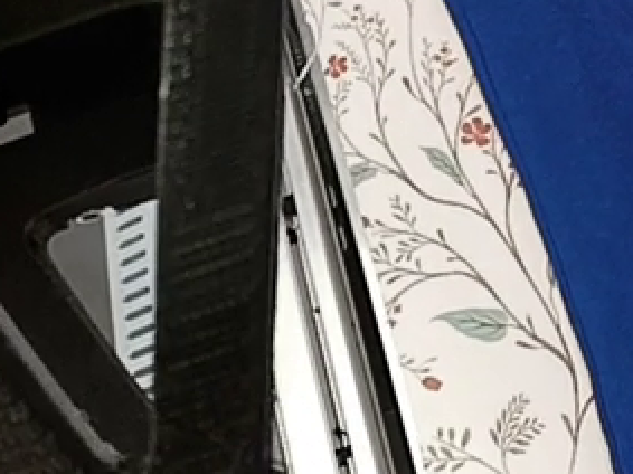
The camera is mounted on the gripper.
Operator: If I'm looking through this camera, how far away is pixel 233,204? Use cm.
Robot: Approximately 6.4 centimeters.
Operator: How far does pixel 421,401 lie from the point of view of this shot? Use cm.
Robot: Approximately 31.9 centimeters.
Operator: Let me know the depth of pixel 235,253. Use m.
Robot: Approximately 0.065 meters.
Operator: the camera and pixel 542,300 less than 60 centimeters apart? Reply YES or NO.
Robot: YES.
